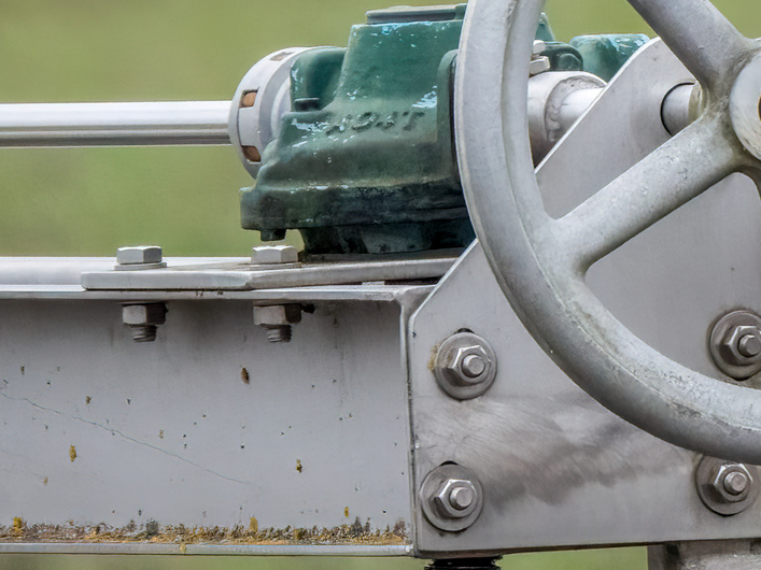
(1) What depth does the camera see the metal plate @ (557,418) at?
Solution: About 1.58m.
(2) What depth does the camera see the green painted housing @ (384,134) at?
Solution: About 1.70m.
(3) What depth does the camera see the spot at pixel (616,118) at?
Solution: About 1.60m.
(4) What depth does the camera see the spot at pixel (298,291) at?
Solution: About 1.60m.
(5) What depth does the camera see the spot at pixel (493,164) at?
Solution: About 1.43m.
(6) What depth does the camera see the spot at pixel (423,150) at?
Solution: About 1.68m.
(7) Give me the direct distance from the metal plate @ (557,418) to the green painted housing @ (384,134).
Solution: About 0.22m.
